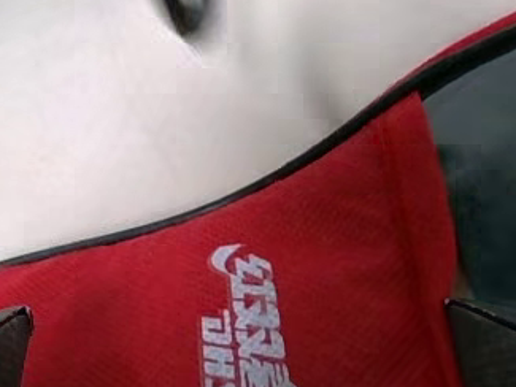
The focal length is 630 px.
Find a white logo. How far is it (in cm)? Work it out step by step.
Position in the image: (245, 373)
Endpoints: (202, 333), (280, 333)
Apparent size = 280 - 202 = 78 px
Physical size ≈ 1.4 cm
Depth = focal length × physical size / apparent size = 630 × 1.4 / 78 = 11.3 cm
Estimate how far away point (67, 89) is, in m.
0.185
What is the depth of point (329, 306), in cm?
11.7
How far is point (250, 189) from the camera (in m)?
0.144
